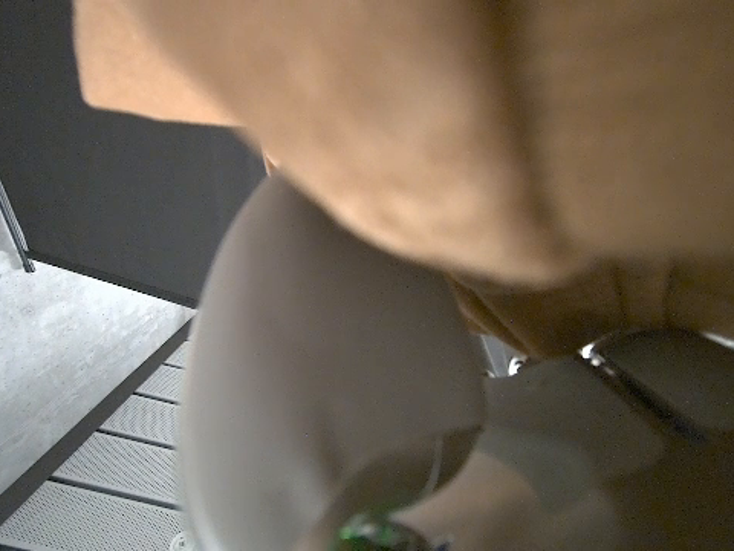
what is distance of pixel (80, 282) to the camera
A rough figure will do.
124 cm.
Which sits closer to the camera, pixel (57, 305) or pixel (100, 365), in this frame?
Pixel (57, 305).
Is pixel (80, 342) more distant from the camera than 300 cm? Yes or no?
No.
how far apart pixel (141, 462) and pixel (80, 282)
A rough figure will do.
63 cm.
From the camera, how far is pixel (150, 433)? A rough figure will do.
135 cm.
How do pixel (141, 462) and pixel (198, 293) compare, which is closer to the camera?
Pixel (198, 293).
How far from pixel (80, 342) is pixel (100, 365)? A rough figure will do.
16 cm.
